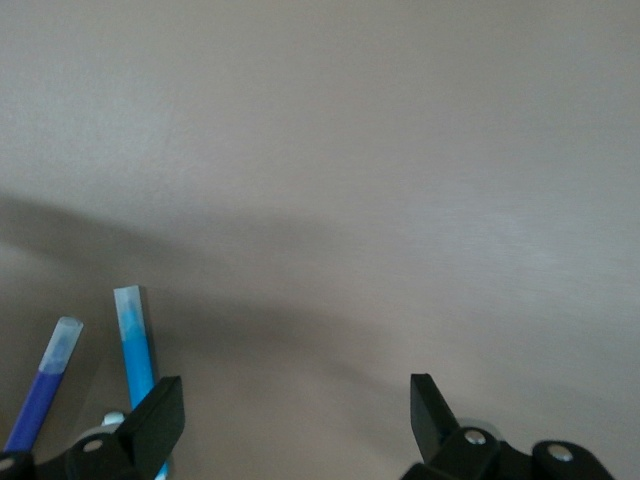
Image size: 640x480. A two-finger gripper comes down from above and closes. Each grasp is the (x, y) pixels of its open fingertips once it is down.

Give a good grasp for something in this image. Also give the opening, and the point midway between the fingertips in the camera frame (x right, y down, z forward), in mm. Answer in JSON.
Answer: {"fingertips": [[112, 344], [163, 334]], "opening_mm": 36, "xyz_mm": [-121, 64, 252]}

